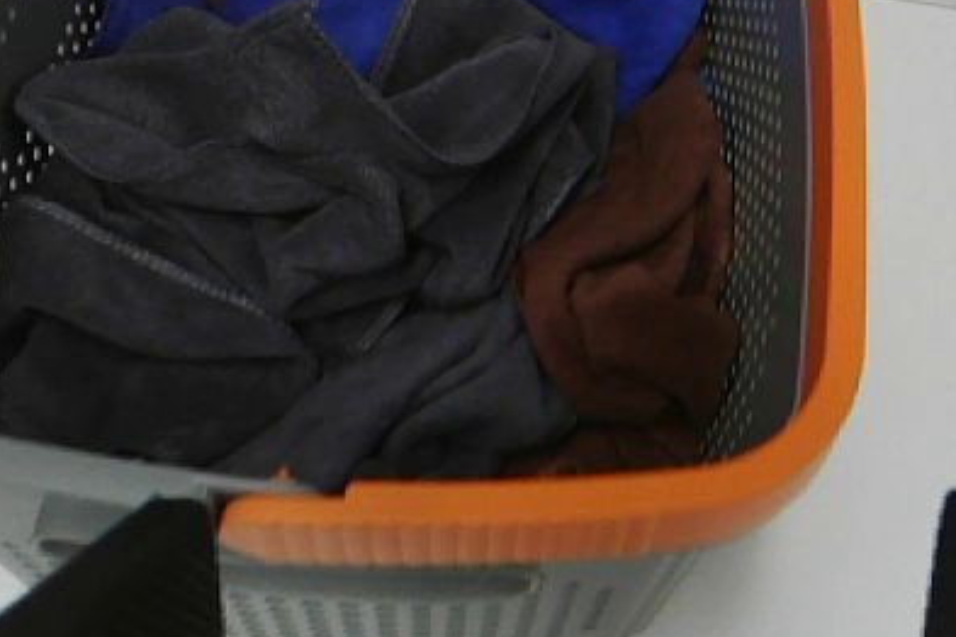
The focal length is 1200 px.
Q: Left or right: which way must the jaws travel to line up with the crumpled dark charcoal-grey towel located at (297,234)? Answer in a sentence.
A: To center on the crumpled dark charcoal-grey towel located at (297,234), the arm must translate left.
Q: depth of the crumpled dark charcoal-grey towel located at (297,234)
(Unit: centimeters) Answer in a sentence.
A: The distance between the lens and the crumpled dark charcoal-grey towel located at (297,234) is 39.6 cm.
